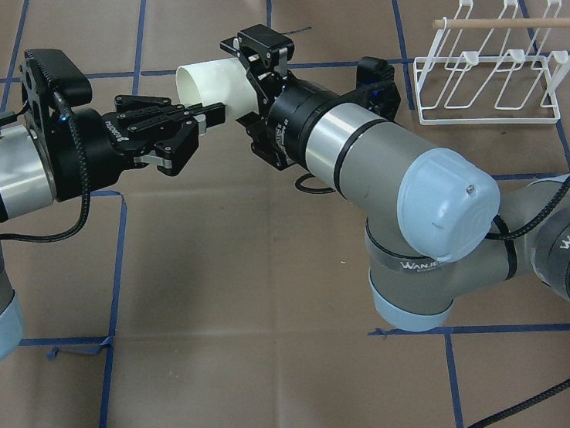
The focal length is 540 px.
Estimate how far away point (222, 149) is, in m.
0.916
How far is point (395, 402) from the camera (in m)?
0.742
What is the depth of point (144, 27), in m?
1.039
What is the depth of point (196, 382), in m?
0.765
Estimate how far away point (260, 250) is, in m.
0.841
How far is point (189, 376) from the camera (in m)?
0.768
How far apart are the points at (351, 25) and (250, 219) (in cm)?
43.4
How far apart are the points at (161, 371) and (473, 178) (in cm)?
55.9
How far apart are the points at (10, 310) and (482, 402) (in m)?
0.609
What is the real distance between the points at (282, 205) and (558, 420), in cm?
48.5
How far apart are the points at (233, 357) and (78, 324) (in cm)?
23.8
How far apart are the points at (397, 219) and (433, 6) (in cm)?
76.0
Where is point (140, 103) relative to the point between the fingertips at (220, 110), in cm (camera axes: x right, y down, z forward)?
-8.0, -0.5, -1.5
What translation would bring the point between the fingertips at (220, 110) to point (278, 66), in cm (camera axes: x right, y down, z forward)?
5.9, -3.6, -4.5
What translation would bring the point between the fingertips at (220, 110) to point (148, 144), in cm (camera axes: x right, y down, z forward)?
-6.0, 4.2, -7.1
